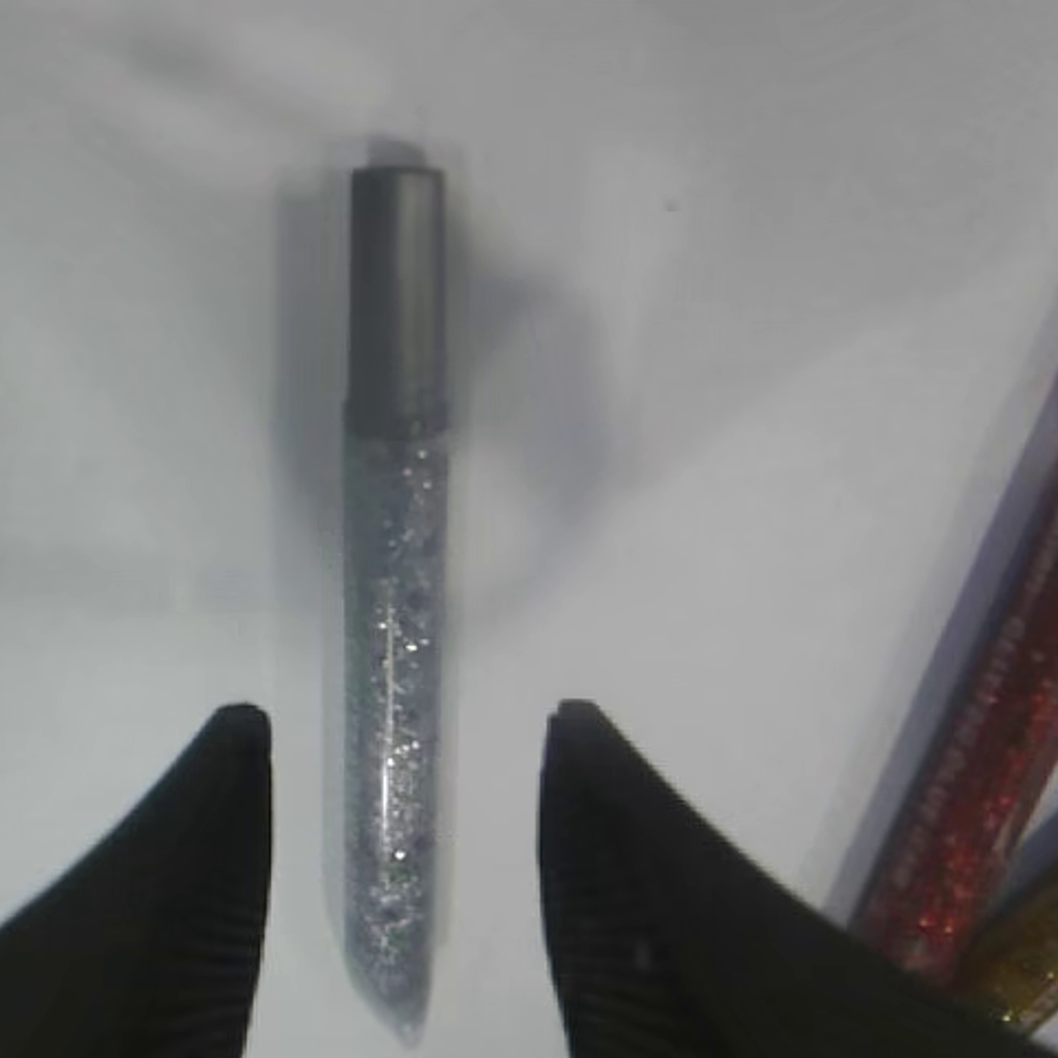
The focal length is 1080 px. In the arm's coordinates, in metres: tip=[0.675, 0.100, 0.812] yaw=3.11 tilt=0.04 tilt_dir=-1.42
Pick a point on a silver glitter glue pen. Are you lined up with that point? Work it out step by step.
Silver glitter glue pen: at (397, 375)
Spot straight below the gripper: (408, 661)
Error right in the picture ≈ -0.001 m
Error up in the picture ≈ 0.042 m
Picture right, in the arm's axes = (cos(yaw), sin(yaw)) = (cos(3.11), sin(3.11)) = (-1.000, 0.032)
Picture up, in the arm's axes = (-sin(yaw), cos(yaw)) = (-0.032, -1.000)
Move = error right * picture right + error up * picture up = -0.001 * (-1.000, 0.032) + 0.042 * (-0.032, -1.000) = (0.000, -0.042) m
New position = tip + move = (0.675, 0.100) + (0.000, -0.042) = (0.675, 0.058) m
Length of the move = sqrt(0.000^2 + (-0.042)^2) = 0.042 m
Lined up (within 0.02 m)? 0.042 >= 0.02, so no
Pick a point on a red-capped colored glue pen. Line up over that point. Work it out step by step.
Red-capped colored glue pen: at (1026, 684)
Spot straight below the gripper: (408, 661)
Error right in the picture ≈ 0.086 m
Error up in the picture ≈ -0.001 m
Picture right, in the arm's axes = (cos(yaw), sin(yaw)) = (cos(3.11), sin(3.11)) = (-1.000, 0.032)
Picture up, in the arm's axes = (-sin(yaw), cos(yaw)) = (-0.032, -1.000)
Move = error right * picture right + error up * picture up = 0.086 * (-1.000, 0.032) + (-0.001) * (-0.032, -1.000) = (-0.086, 0.004) m
New position = tip + move = (0.675, 0.100) + (-0.086, 0.004) = (0.589, 0.104) m
Length of the move = sqrt((-0.086)^2 + 0.004^2) = 0.086 m
Lined up before the move (within 0.02 m)? 0.086 >= 0.02, so no
